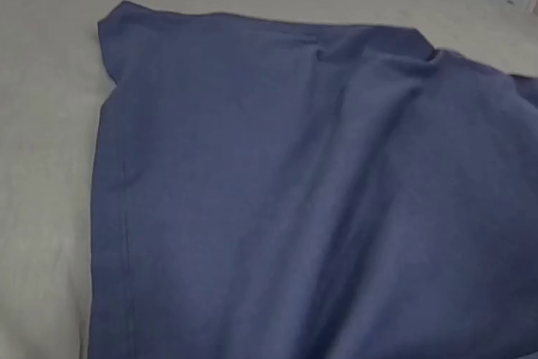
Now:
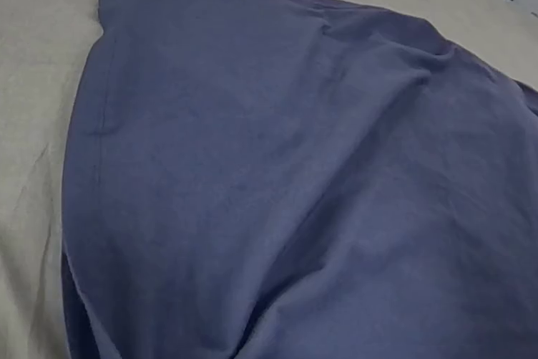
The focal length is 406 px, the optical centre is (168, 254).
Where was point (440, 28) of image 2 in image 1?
[427, 35]
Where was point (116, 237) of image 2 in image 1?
[151, 338]
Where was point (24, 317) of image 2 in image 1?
out of view
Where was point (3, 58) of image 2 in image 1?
[1, 146]
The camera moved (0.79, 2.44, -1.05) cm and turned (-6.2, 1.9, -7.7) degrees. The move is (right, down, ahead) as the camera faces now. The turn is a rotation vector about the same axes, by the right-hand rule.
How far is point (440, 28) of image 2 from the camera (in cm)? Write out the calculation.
In image 1: (427, 35)
Lens distortion: too large to triangulate
Depth ≈ 42.9 cm
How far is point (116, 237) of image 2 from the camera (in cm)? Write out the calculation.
In image 1: (151, 338)
Lens distortion: small
Corrected for the turn = (151, 338) rotated by (6.2, -1.9, 7.7) degrees = (130, 289)
Parallax in y = 289 - 237 = 52 px
Pixels from centre = 289 - 254 = 35 px
Depth = (focal length * move down - pixels from centre * move ahead) / parallax = (406 * 2.44 - 35 * (-1.05)) / 52 = (990.64 - (-36.75)) / 52 = 1027.39 / 52 = 19.8 cm
